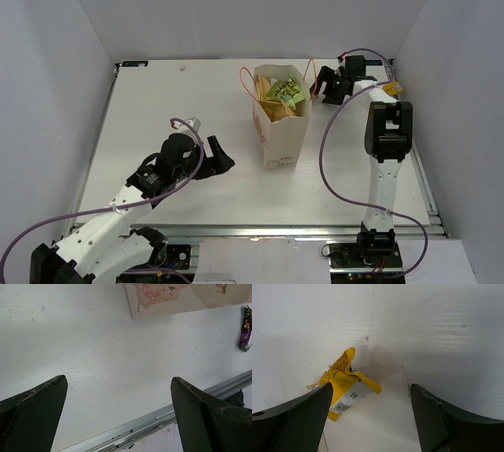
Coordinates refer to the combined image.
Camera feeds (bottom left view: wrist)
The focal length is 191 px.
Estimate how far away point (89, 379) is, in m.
0.294
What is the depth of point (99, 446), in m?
0.319
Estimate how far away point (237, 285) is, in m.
0.179
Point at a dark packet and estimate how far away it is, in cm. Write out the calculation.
Location: (245, 328)
Endpoints: (245, 351), (251, 310)
Size in the image = √((251 − 245)² + (351 − 310)²) = 41 px
Real size ≈ 11.5 cm
Distance = focal length × real size / size in the image = 191 × 11.5 / 41 = 53.6 cm
